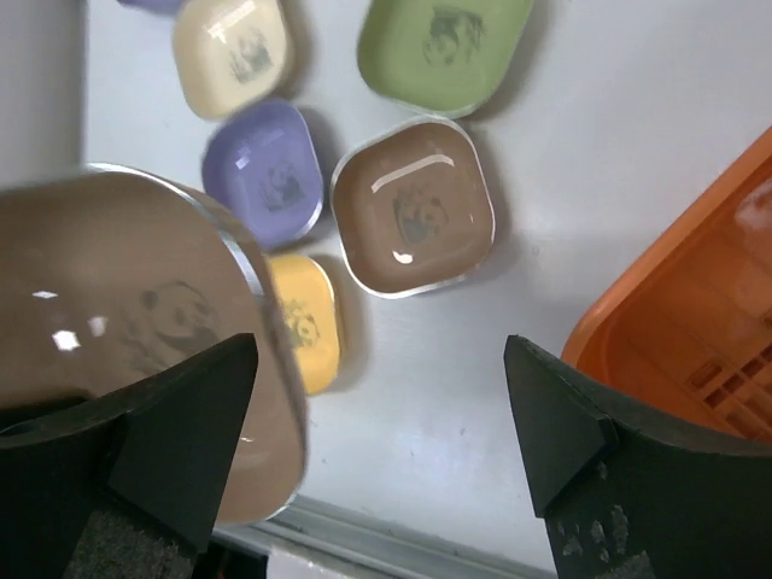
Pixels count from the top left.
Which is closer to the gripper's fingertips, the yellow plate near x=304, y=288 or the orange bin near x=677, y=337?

The orange bin

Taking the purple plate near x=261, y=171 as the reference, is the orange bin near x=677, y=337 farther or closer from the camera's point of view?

Closer

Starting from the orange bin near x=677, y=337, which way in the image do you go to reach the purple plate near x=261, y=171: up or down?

Up

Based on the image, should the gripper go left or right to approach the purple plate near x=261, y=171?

Left

